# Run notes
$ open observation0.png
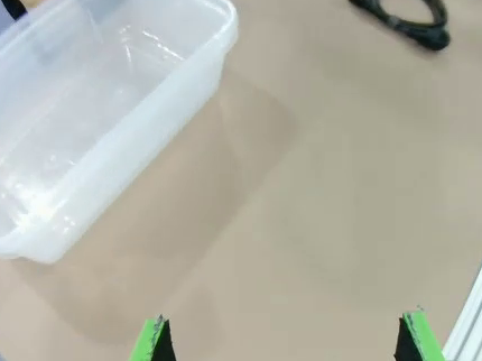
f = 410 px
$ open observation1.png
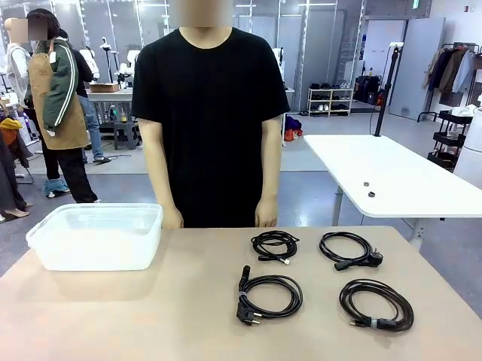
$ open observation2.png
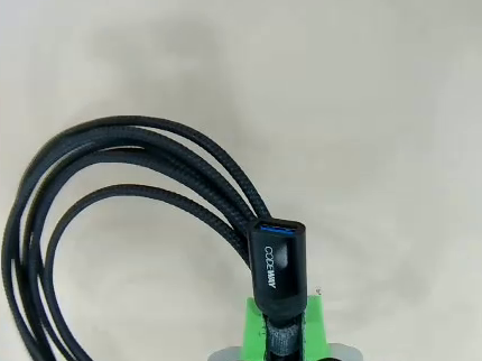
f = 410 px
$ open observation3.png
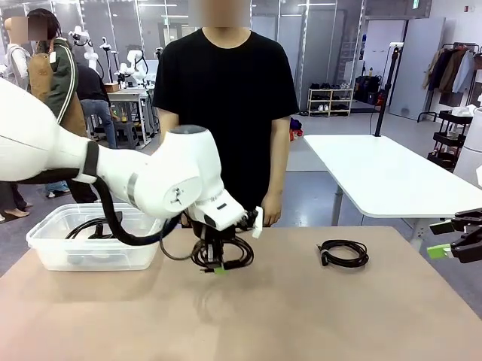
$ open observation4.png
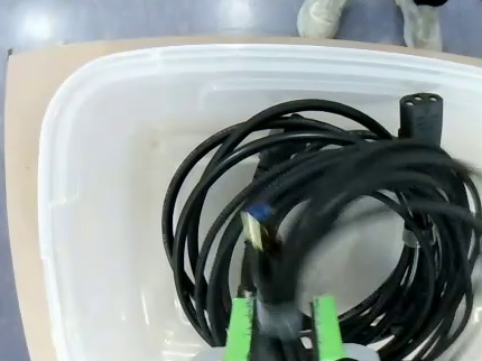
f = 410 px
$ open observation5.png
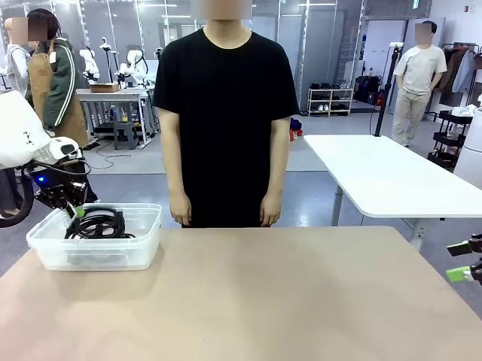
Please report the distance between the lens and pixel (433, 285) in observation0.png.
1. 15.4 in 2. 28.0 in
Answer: 1. 15.4 in
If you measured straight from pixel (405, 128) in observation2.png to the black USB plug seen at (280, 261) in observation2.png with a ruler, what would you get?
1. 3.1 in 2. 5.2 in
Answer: 2. 5.2 in
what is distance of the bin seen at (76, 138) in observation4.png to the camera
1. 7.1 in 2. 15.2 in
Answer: 1. 7.1 in
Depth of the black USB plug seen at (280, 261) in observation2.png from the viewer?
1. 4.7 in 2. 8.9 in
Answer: 1. 4.7 in
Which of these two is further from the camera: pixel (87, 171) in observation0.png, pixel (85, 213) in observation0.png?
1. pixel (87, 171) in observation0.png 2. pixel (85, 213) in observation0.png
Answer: 2. pixel (85, 213) in observation0.png
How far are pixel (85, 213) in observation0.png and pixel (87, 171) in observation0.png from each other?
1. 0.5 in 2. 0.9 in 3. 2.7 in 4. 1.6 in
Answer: 3. 2.7 in
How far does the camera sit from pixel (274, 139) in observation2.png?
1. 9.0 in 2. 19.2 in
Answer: 1. 9.0 in
